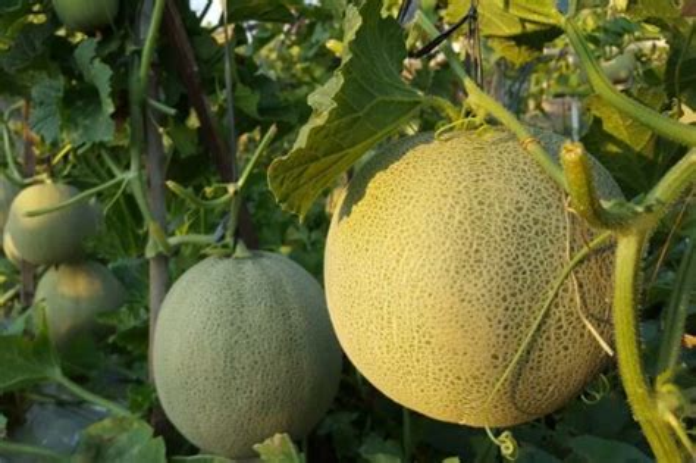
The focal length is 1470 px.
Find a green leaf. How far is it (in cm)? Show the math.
Position in the image: (96, 72)
Edge pixels: (82, 41), (112, 112)
Size in pixels = sqrt((112 - 82)^2 + (112 - 41)^2) = 77 px
Actual size ≈ 9.0 cm
Distance from the camera = focal length * actual size / size in pixels = 1470 * 9.0 / 77 = 171.8 cm
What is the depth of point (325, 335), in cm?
154.1
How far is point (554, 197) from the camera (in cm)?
114.4
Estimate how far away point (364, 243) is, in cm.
117.3
